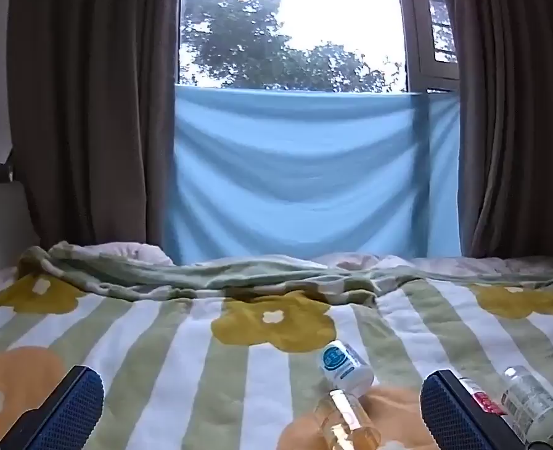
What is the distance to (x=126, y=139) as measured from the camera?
3.482ft

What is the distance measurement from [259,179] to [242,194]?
0.254 ft

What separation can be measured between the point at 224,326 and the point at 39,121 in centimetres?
94.9

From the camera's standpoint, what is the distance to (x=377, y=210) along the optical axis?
1.344m

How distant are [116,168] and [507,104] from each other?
1.289 metres

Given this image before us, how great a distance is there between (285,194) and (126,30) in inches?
30.46

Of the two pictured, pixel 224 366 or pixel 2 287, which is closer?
pixel 224 366

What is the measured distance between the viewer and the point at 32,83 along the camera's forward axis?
103.8 cm

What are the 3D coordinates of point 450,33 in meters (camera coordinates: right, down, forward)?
(0.684, -0.772, 1.256)

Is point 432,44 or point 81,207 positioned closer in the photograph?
point 81,207

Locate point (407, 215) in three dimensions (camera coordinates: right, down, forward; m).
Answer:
(0.485, -0.041, 1.353)

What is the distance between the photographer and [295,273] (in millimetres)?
873

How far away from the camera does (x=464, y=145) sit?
1199 millimetres

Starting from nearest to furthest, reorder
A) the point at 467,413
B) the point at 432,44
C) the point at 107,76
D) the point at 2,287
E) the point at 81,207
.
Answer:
the point at 467,413, the point at 2,287, the point at 107,76, the point at 81,207, the point at 432,44

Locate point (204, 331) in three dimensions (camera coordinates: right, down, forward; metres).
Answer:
(-0.134, 0.198, 0.683)

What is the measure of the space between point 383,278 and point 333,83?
78.5cm

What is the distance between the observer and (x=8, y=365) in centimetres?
44.5

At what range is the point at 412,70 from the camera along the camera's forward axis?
129.0 cm

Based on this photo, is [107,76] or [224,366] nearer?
[224,366]

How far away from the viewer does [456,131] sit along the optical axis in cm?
128.9

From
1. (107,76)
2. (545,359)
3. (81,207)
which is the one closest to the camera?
(545,359)

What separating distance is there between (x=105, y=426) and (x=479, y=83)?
1384 mm

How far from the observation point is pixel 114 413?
0.443m
